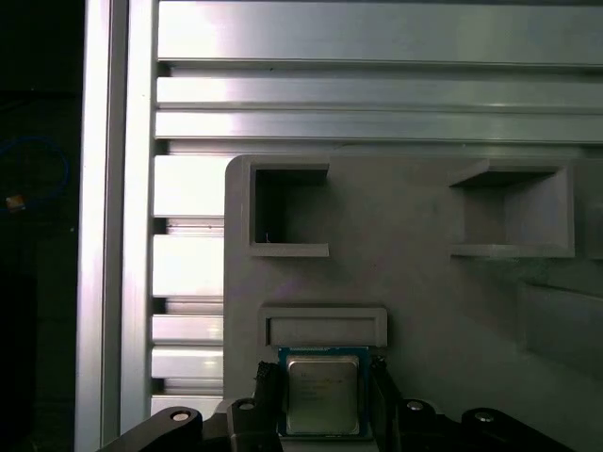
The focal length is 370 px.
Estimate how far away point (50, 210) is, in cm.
104.8
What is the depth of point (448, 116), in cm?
18.9
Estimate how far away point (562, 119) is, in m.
0.19
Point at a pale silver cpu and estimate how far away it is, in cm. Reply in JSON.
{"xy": [323, 381], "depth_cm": 14.1}
